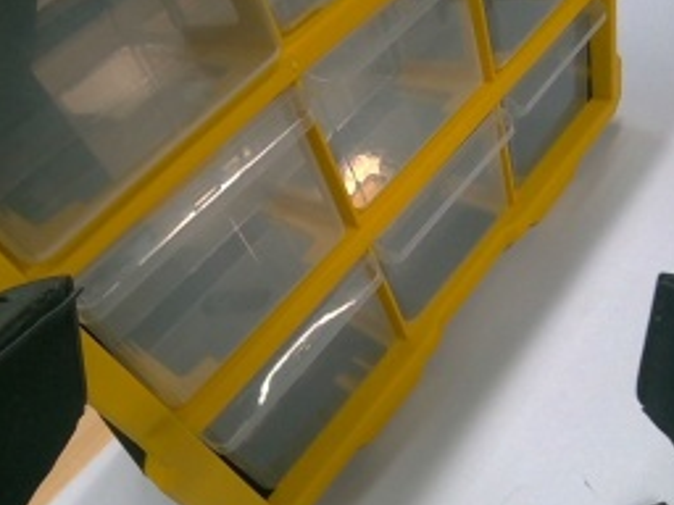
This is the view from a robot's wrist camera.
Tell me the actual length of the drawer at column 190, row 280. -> 11.0 centimetres
